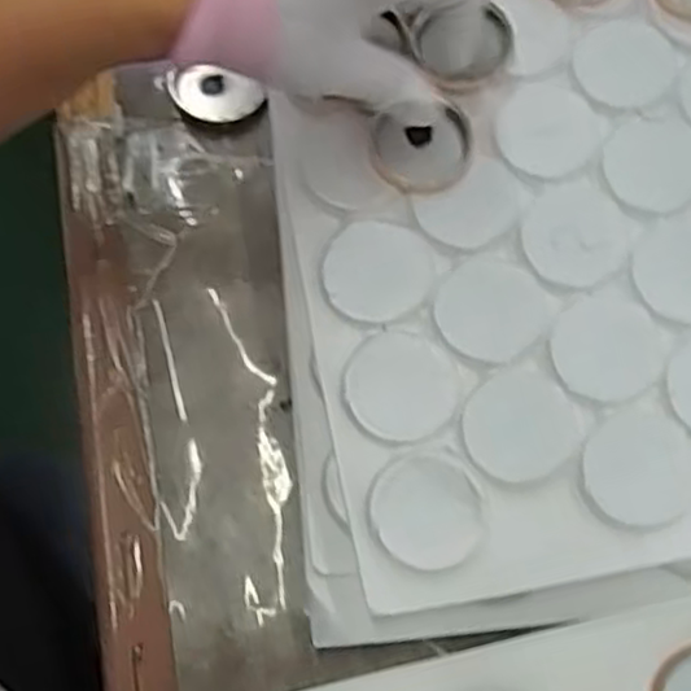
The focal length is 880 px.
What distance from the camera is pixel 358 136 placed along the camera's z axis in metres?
0.426

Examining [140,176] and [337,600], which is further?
[140,176]

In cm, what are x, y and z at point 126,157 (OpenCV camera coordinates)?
(-11.1, -9.5, 46.0)

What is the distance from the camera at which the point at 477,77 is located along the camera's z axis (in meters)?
0.437

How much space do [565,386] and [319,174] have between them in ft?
0.499

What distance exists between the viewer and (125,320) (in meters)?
0.432

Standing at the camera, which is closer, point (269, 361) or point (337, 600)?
point (337, 600)

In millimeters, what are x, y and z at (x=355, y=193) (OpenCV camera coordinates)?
(5, -71, 421)

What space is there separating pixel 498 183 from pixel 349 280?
0.087 meters

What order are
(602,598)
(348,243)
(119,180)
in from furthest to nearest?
(119,180), (348,243), (602,598)

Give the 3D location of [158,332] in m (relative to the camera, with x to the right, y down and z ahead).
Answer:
(-0.090, -0.006, 0.432)

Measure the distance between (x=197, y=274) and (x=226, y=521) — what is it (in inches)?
4.87

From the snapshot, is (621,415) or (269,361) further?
(269,361)

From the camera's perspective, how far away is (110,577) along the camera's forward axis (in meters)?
0.390

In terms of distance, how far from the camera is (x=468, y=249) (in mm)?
414

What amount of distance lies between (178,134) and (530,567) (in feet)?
0.914

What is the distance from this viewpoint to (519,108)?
1.428ft

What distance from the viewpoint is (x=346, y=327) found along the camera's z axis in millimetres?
404

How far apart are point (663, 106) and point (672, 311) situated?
106 mm

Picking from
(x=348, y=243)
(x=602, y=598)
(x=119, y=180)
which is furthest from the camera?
(x=119, y=180)

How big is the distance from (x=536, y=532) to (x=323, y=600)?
0.097 meters

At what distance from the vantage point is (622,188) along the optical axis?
0.423 meters

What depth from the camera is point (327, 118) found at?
0.435m
